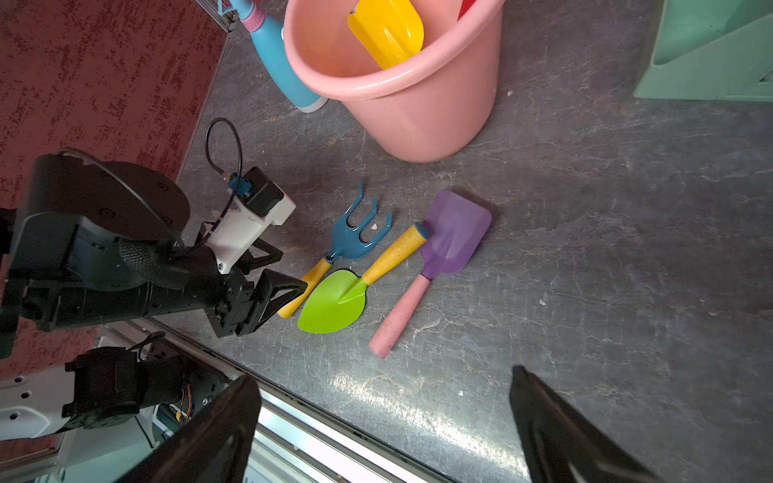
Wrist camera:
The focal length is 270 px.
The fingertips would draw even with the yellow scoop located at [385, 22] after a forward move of 33.9 centimeters.
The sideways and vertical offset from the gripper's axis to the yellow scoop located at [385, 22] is 0.1 centimeters to the right and 15.7 centimeters up.
